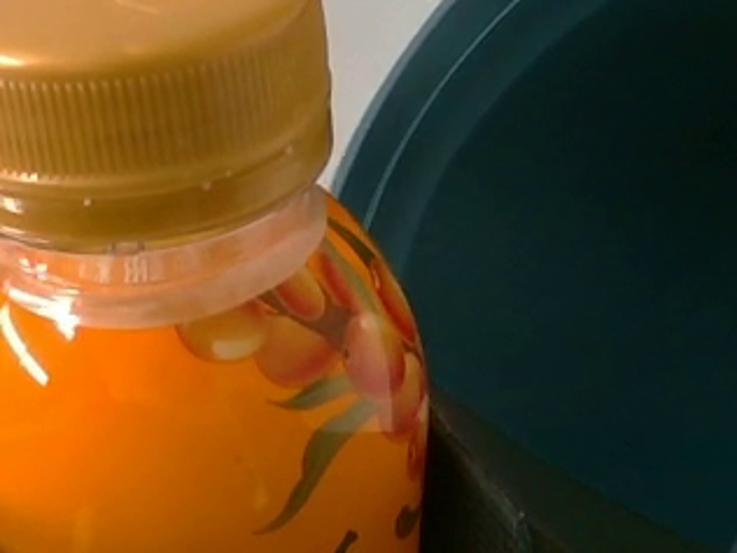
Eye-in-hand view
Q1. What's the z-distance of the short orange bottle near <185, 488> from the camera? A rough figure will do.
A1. 9 centimeters

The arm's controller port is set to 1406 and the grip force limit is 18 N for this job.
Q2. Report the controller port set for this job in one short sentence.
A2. The controller port is set to 1406.

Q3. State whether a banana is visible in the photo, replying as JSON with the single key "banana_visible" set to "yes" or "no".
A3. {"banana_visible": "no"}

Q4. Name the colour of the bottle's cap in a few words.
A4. gold or yellowish-brown

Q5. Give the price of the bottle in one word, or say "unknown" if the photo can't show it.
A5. Unknown

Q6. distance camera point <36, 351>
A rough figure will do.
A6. 9 centimeters

